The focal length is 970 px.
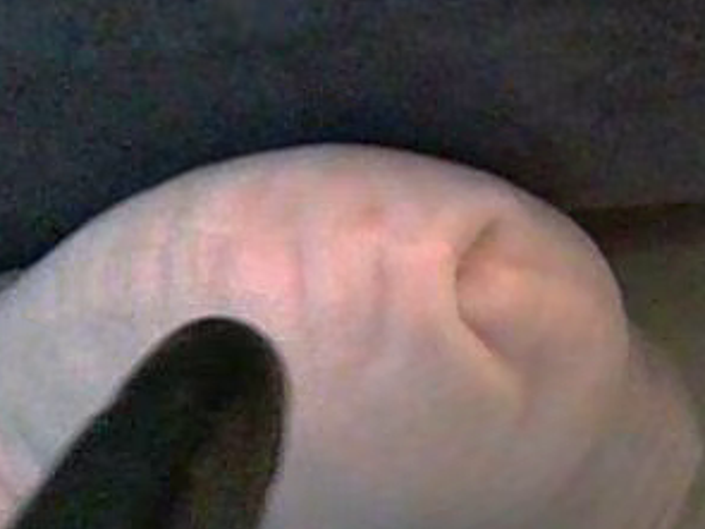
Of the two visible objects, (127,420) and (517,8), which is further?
(517,8)

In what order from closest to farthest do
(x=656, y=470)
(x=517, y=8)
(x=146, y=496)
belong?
(x=146, y=496) < (x=517, y=8) < (x=656, y=470)

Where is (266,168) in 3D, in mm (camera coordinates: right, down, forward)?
(-15, -17, 176)

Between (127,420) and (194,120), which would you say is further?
(194,120)

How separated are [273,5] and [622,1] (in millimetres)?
57

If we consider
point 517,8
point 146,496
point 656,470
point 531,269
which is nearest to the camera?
point 146,496

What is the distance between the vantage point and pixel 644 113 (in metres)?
0.19

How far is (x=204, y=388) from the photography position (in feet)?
0.28

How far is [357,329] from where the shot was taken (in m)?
0.17

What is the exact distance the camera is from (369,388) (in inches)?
6.84

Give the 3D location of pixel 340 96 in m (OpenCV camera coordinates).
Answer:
(-0.002, -0.031, 0.181)

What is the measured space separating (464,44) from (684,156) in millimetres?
65

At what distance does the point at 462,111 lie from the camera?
0.609ft

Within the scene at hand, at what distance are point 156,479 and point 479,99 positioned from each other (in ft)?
0.41

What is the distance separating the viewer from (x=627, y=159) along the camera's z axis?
0.20 m

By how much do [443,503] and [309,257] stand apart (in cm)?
6.6

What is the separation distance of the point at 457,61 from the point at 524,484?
0.10m

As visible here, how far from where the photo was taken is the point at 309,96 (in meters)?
0.18

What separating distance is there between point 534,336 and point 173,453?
127mm

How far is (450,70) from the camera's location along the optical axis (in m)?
0.17

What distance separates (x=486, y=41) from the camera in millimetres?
166

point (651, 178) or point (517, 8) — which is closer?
point (517, 8)

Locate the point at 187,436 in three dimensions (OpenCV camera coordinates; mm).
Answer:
(-13, 13, 76)
